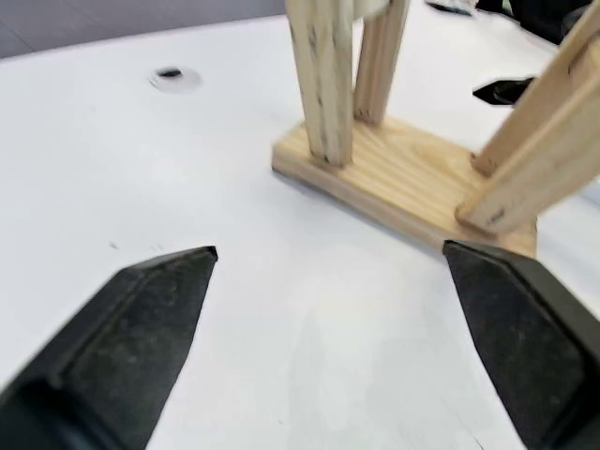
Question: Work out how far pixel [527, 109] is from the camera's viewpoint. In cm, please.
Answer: 23.2 cm

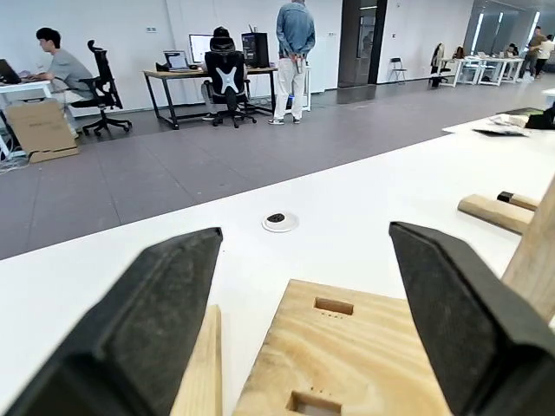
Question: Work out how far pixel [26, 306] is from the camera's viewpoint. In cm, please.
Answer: 29.6 cm

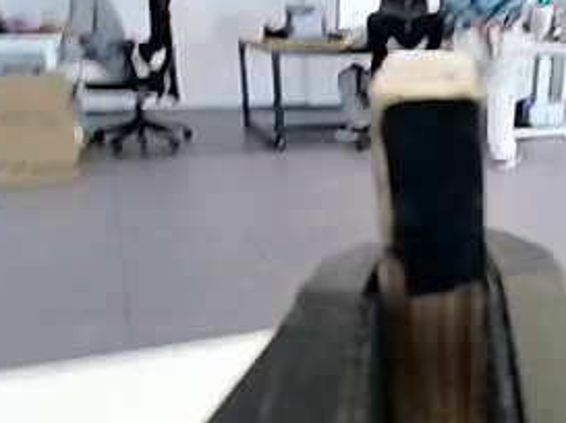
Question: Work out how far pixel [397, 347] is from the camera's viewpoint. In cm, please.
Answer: 7.6 cm

